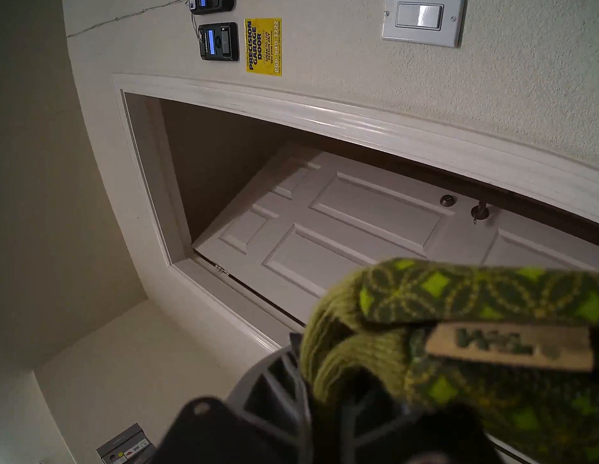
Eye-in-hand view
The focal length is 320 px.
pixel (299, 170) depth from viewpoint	1.645 metres
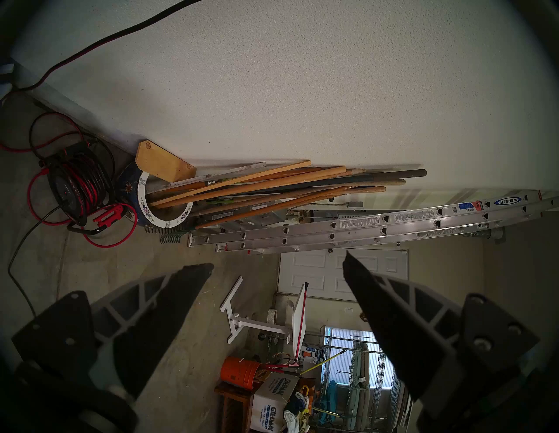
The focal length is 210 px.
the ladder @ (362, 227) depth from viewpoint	1.268 metres
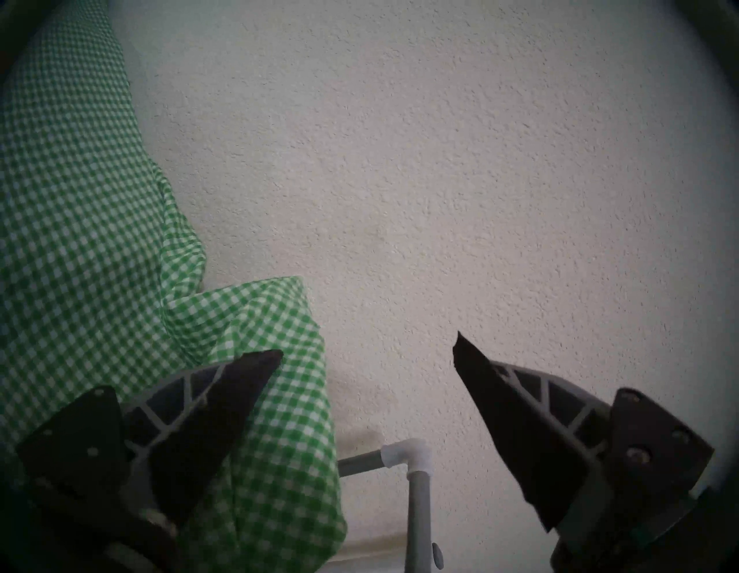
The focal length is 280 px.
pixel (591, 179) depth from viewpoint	0.179 metres
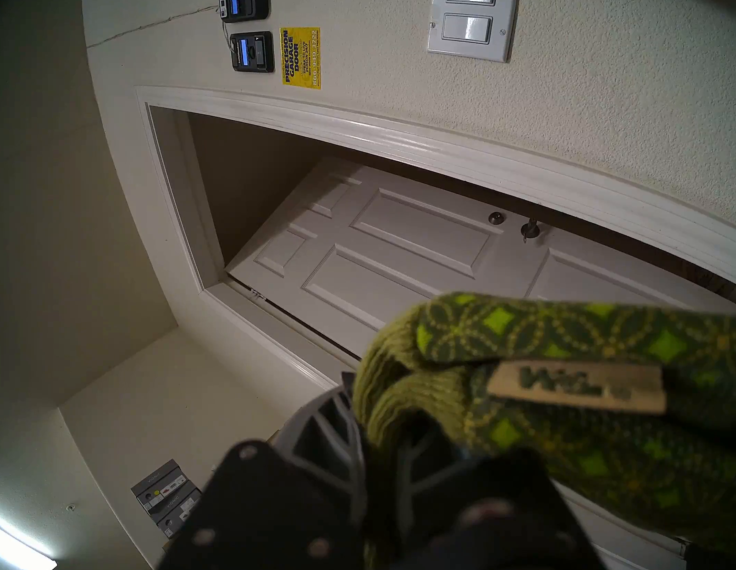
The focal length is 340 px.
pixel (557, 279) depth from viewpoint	1.133 metres
